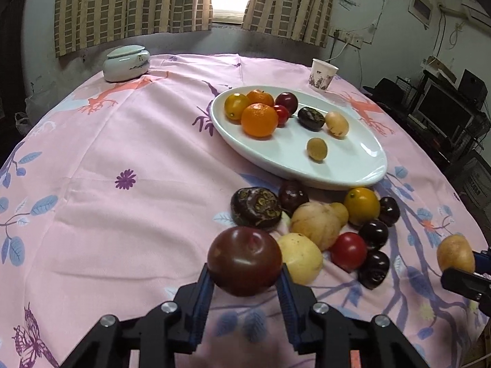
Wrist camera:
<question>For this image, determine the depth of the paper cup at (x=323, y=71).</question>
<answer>About 41.5 cm</answer>
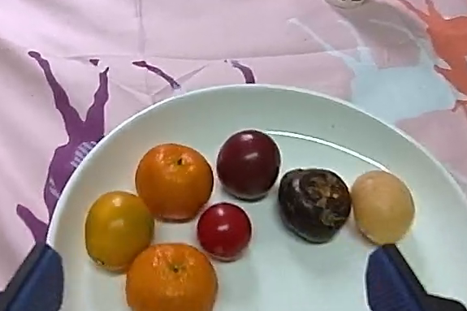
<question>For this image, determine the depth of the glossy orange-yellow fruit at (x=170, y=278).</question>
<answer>About 22.6 cm</answer>
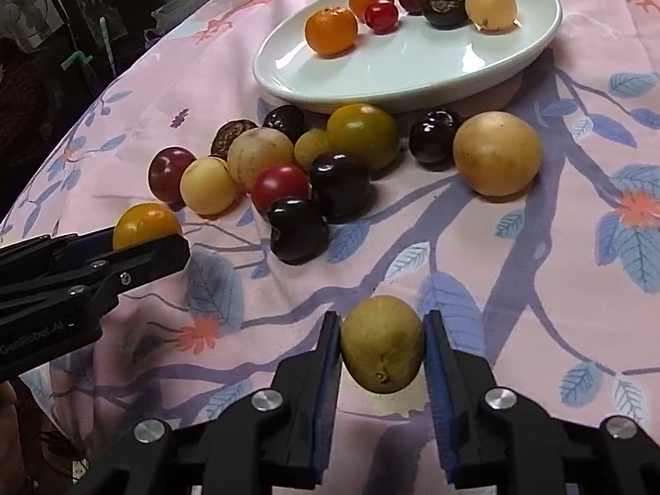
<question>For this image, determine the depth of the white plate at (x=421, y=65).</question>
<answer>About 28.6 cm</answer>
